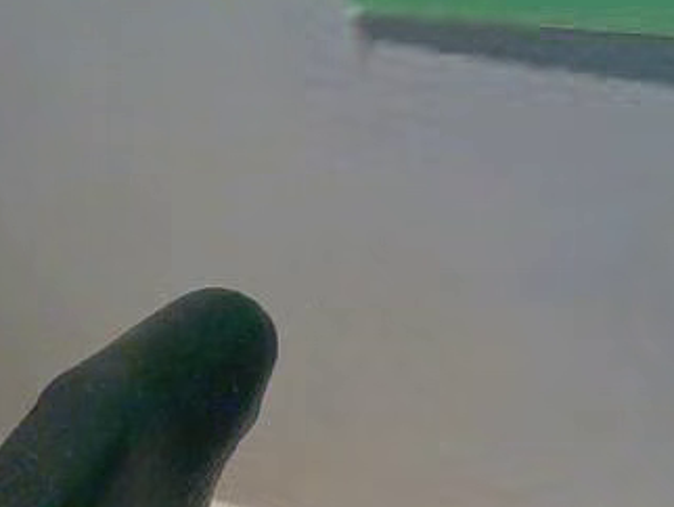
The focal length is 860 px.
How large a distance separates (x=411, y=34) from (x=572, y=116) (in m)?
0.07

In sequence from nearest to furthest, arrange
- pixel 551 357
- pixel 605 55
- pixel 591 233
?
pixel 605 55 → pixel 591 233 → pixel 551 357

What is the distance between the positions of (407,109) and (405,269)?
0.355 ft

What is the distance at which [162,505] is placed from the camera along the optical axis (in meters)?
0.08

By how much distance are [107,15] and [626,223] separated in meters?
0.25

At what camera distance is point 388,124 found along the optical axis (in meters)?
0.38

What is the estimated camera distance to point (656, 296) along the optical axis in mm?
387

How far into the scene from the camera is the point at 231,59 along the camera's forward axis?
15.36 inches

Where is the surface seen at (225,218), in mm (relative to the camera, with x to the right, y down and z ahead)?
(-60, -19, 482)

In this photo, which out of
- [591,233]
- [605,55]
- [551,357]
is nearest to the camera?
[605,55]

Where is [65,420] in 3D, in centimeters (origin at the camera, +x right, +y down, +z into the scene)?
(-2.2, 1.4, 7.4)

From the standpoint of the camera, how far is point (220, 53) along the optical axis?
0.39 m

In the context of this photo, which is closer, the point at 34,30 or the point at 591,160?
the point at 591,160

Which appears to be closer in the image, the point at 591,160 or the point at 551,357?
the point at 591,160

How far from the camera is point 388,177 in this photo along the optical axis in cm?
40.3

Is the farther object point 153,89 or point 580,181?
point 153,89

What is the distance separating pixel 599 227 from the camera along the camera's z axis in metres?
0.37

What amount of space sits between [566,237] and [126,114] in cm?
22.9

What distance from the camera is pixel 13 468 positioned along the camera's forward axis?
2.70 inches

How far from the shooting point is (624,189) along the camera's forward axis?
0.35 metres

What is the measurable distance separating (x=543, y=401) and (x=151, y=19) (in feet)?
0.97

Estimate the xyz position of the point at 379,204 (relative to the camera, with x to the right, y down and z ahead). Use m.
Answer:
(0.022, -0.024, 0.420)

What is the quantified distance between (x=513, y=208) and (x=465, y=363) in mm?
140
